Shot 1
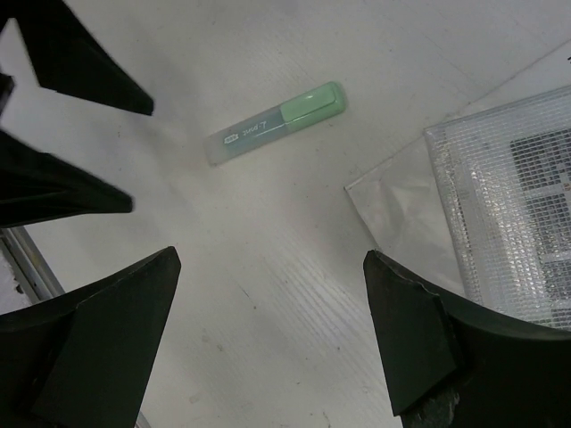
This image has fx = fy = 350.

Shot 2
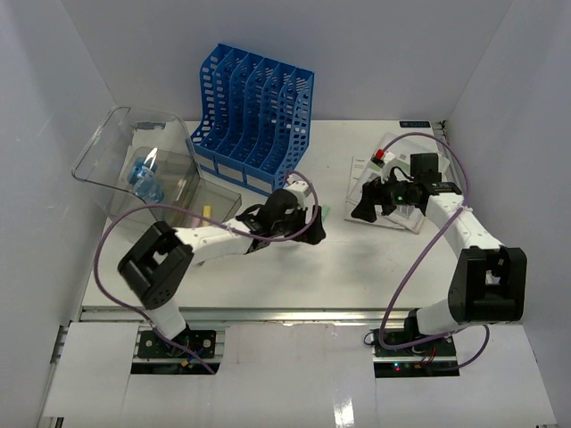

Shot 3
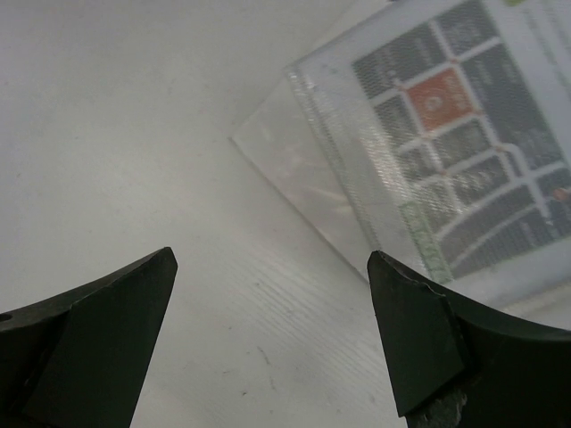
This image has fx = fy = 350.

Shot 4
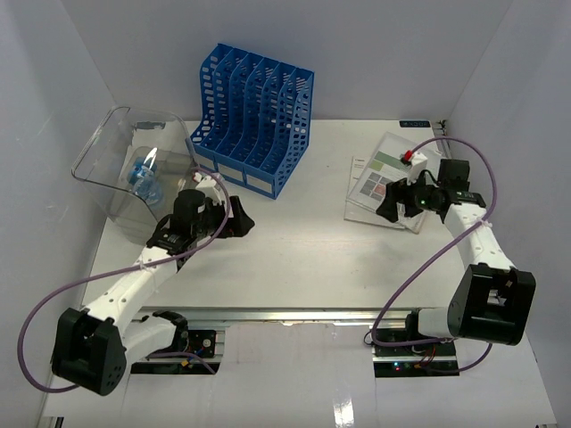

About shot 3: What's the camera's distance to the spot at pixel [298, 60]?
approx. 10.6 inches
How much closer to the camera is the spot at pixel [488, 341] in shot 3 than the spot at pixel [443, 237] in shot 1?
6.7 inches
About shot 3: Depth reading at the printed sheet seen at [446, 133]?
approx. 9.3 inches
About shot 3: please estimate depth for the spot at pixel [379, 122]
approx. 10.0 inches
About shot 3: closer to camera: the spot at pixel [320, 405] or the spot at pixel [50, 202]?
the spot at pixel [320, 405]
